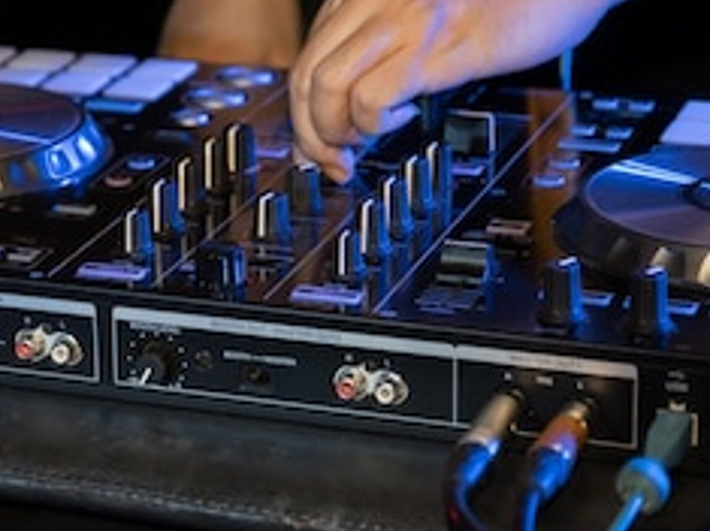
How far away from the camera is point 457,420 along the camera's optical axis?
1.13 m

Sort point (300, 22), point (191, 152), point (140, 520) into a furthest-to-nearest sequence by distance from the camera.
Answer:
point (300, 22)
point (191, 152)
point (140, 520)

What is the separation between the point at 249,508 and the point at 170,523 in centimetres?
5

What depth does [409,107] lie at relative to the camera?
1368 mm

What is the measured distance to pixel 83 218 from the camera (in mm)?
1278

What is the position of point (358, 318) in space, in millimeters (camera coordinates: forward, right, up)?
(1128, 1, -26)

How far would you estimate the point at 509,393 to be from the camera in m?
1.11

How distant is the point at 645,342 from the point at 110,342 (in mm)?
276

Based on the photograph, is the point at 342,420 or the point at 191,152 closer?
the point at 342,420

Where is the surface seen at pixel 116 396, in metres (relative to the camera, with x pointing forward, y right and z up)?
(1.19, -0.13, -0.07)

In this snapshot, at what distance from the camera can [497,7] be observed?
4.29 ft

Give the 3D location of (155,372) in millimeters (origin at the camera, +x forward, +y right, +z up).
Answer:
(1169, -103, -56)

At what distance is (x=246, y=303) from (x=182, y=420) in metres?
0.08

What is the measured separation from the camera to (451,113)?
1424mm

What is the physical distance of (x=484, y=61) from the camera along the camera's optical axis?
1305 mm

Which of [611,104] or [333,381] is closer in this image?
[333,381]

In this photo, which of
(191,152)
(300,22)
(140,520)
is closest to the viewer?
(140,520)

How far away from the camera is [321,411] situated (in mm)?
1157

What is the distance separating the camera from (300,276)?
119 centimetres

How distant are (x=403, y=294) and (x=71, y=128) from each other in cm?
31

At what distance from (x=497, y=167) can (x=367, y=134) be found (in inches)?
3.8

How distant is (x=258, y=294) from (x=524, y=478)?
19cm
